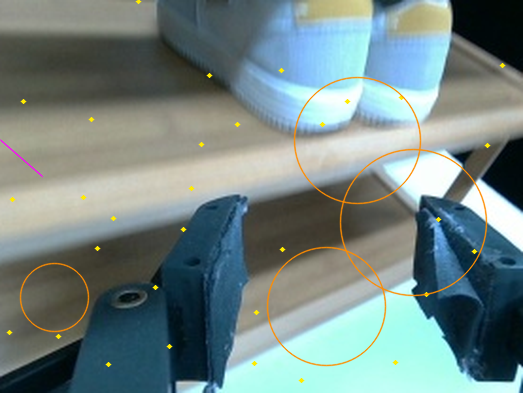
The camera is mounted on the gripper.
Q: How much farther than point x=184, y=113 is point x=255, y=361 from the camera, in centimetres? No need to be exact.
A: I'd say 11 cm.
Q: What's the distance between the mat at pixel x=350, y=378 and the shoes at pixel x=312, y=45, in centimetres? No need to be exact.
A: Around 25 cm, point to point.
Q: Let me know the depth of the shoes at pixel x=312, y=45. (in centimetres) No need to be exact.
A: Estimated at 19 cm.
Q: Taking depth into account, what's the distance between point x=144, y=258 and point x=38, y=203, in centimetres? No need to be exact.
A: Looks like 22 cm.
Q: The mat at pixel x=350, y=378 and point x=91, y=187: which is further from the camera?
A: The mat at pixel x=350, y=378 is farther.
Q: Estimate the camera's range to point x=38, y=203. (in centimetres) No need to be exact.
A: I'd say 14 cm.
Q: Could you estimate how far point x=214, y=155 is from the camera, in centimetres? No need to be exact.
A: It's roughly 18 cm from the lens.
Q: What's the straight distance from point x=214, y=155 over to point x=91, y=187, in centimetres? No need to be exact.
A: About 5 cm, straight-line.
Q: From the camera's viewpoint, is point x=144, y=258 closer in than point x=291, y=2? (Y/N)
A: N
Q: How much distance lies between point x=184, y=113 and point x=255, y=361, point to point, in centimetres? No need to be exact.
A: Roughly 20 cm.
